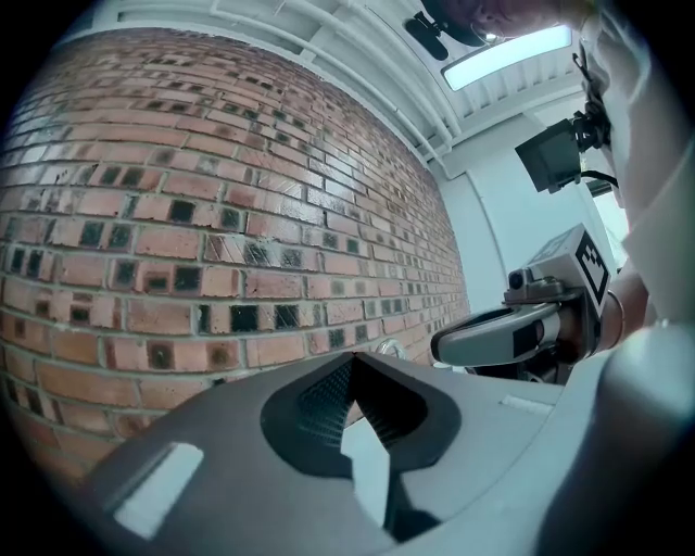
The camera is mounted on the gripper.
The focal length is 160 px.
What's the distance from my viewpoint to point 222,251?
Approximately 9.6 in.
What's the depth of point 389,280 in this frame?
Approximately 21.4 in.
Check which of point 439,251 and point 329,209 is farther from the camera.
Point 439,251.
